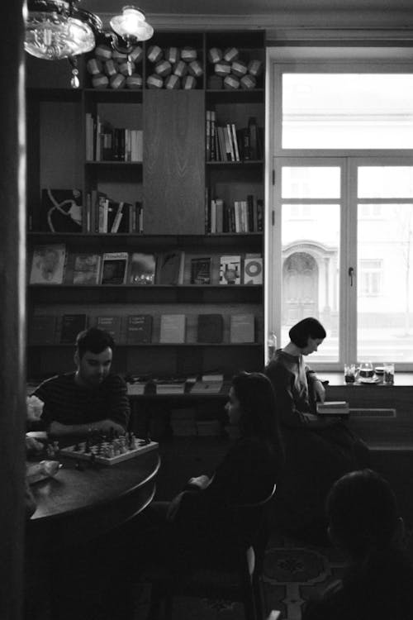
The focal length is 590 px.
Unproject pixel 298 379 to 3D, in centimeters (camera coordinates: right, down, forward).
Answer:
(59, 45, 380)

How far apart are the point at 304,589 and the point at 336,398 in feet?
4.88

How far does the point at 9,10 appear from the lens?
17.2 inches

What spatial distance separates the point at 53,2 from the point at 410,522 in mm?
3497

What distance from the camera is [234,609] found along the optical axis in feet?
8.91

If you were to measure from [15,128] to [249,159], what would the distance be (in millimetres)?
3940

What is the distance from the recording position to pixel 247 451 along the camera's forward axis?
2.18 meters

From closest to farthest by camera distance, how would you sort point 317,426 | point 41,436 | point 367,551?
point 367,551 → point 41,436 → point 317,426

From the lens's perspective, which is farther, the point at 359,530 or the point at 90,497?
the point at 90,497

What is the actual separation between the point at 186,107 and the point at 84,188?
927mm

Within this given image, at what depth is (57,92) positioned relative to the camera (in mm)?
4297

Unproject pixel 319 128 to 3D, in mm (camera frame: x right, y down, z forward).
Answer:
(904, -1454, 4738)

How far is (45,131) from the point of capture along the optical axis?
14.8 ft

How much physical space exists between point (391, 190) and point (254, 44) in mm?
1556

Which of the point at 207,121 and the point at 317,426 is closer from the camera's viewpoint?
the point at 317,426

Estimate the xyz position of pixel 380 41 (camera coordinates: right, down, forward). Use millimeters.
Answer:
(1299, -2002, 4414)

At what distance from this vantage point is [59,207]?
430 centimetres

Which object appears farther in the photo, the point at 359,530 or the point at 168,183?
the point at 168,183

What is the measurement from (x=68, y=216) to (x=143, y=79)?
1.11 meters

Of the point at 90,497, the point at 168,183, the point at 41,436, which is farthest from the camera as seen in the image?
the point at 168,183

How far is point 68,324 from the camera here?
4.36 m

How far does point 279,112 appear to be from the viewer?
186 inches

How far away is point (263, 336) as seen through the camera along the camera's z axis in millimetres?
4293
